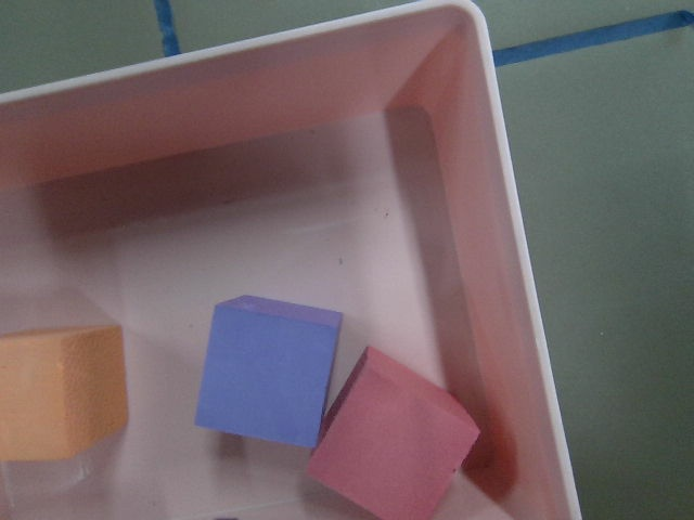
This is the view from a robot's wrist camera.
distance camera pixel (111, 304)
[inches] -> 12.2
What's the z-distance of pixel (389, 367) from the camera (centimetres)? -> 27.1
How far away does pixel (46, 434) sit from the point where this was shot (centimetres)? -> 24.9
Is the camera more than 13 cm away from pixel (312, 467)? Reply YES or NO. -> YES
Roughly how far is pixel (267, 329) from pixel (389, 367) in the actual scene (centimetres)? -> 7.2
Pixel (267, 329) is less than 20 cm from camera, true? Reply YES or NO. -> NO
